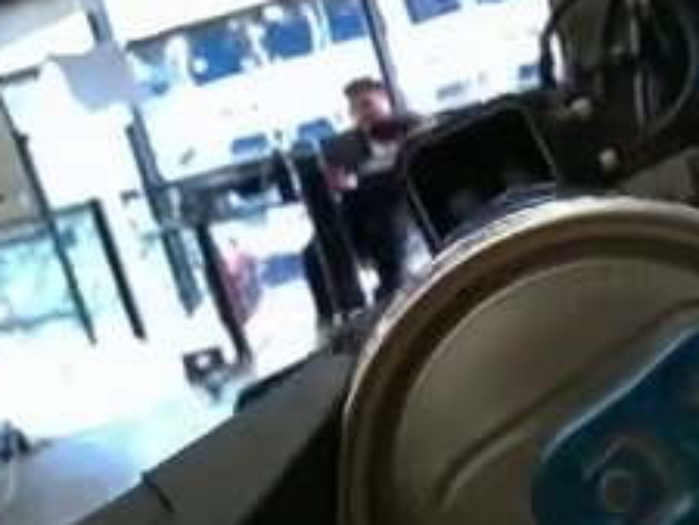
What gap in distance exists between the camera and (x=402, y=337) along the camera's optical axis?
95 millimetres

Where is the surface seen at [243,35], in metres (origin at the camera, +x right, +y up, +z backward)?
(-0.423, 0.942, -4.282)

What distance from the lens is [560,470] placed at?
0.090m

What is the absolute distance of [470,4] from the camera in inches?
155.58

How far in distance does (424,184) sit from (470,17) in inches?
148.81

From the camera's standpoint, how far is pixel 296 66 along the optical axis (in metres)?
4.225

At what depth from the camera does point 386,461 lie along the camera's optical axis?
9.4 cm

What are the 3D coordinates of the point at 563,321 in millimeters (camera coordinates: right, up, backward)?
(20, -6, -93)

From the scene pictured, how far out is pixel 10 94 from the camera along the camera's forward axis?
4.401 meters

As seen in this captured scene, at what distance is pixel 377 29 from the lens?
13.443 ft

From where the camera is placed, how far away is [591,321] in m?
0.093

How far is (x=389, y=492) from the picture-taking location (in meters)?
0.093

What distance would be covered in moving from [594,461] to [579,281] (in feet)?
0.055

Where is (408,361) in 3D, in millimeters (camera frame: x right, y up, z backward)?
(6, -9, -95)

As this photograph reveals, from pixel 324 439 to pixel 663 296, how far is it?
3.4cm
